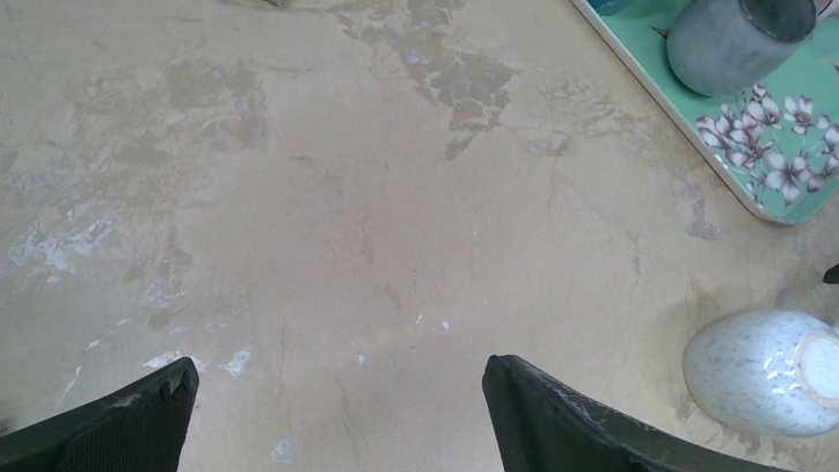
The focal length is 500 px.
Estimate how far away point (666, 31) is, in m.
0.49
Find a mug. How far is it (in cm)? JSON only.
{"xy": [770, 368], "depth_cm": 34.7}
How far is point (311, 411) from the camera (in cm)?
35.2
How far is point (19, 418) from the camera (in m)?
0.31
